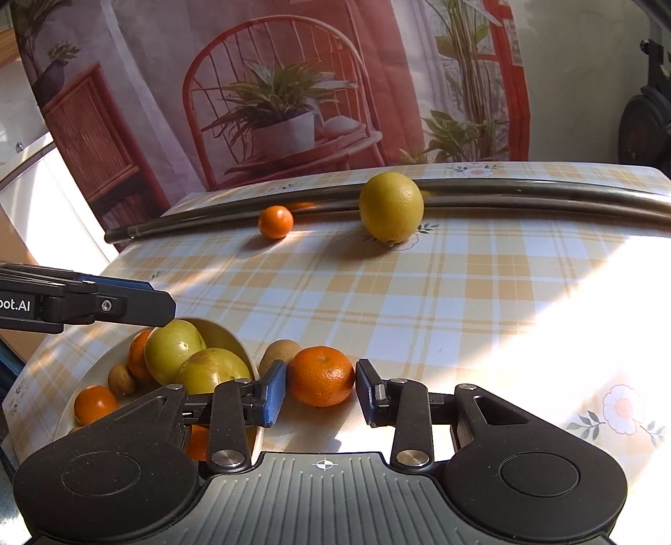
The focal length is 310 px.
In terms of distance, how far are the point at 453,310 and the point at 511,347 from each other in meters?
0.047

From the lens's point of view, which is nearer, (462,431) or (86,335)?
(462,431)

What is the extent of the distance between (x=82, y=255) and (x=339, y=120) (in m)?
1.124

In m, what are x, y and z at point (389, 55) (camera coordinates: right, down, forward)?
(0.154, -0.539, 0.548)

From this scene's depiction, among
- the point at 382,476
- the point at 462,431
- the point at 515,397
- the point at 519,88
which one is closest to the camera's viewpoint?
the point at 382,476

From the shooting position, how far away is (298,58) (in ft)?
1.714

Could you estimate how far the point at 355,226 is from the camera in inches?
11.92

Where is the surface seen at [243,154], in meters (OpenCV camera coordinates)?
(-0.175, -0.312, 0.642)

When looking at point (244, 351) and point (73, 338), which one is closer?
point (244, 351)

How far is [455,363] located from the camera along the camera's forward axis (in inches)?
6.42

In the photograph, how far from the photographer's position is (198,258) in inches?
14.11

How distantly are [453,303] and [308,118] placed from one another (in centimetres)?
58.3

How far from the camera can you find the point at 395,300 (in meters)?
0.214

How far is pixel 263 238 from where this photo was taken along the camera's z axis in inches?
13.46

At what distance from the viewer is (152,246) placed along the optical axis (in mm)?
452

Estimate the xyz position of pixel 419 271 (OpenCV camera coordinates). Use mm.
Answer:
(73, -16, 227)

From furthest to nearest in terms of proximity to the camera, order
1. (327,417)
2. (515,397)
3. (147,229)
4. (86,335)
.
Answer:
(147,229) > (86,335) > (327,417) > (515,397)

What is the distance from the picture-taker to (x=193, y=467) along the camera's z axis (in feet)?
0.164

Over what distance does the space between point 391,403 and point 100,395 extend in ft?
0.697

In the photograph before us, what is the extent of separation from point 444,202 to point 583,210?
13.9 centimetres

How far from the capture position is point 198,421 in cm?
8.9

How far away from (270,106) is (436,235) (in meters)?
0.524

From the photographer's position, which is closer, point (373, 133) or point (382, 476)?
point (382, 476)
